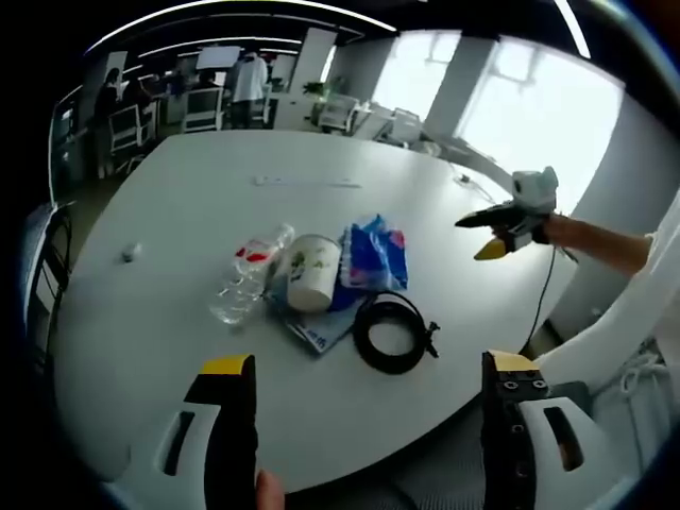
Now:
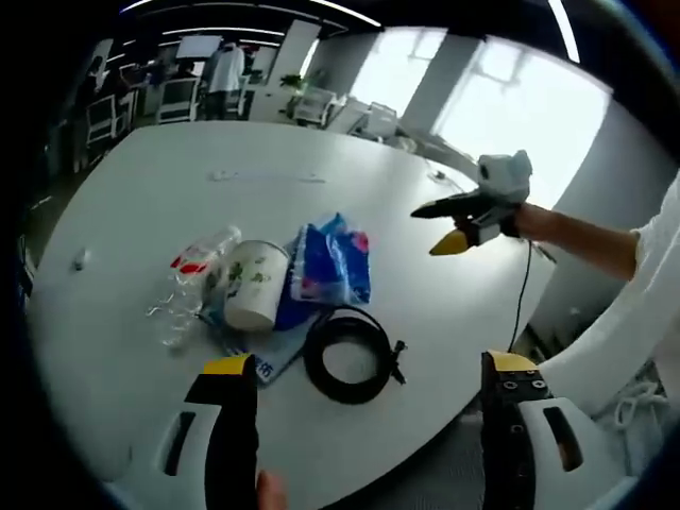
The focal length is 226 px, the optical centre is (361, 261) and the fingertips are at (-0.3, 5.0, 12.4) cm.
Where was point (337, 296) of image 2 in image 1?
[380, 282]
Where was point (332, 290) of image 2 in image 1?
[376, 278]
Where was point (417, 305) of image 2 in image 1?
[447, 293]
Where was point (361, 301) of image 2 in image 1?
[401, 287]
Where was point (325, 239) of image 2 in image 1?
[369, 236]
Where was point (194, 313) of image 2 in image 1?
[258, 296]
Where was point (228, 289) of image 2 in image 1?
[292, 274]
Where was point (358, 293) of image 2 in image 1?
[398, 281]
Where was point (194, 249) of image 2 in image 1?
[257, 242]
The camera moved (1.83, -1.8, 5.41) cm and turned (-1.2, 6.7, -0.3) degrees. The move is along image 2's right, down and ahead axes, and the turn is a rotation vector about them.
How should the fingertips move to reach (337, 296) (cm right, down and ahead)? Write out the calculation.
In image 1: (380, 282)
Lens distortion: small
Without the rotation = (380, 282) rotated by (1.2, -6.7, 0.3) degrees = (353, 277)
Disparity in y = 277 − 296 = -19 px
Pixels from centre = 277 − 261 = 16 px
Depth = (focal length × move down − pixels from centre × move ahead) ÷ disparity = (226 × (-1.8) − 16 × 5.41) ÷ (-19) = (-406.8 − 86.56) ÷ (-19) = -493.36 ÷ (-19) = 26.0 cm
Right of the camera = (x − centre x) × depth ÷ focal length = (337 − 361) × 26.0 ÷ 226 = -2.8 cm
Down from the camera = (y − centre y) × depth ÷ focal length = (296 − 261) × 26.0 ÷ 226 = 4.0 cm
Offset = (right, down, depth) − fingertips = (-2.8, 4.0, 26.0) − (-0.3, 5.0, 12.4) = (-2.5, -1.0, 13.6) cm
Would the fingertips close on that exact spot? no
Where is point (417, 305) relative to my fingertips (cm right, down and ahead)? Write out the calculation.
In image 1: (447, 293)
Lens distortion: too large to triangulate
Depth ≈ 36.2 cm
Right of the camera ≈ 9.1 cm
Down from the camera ≈ 7.2 cm
Offset = (right, down, depth) − fingertips = (9.1, 7.2, 36.2) − (-0.3, 5.0, 12.4) = (9.4, 2.2, 23.8) cm
Would the fingertips close on that exact spot? no
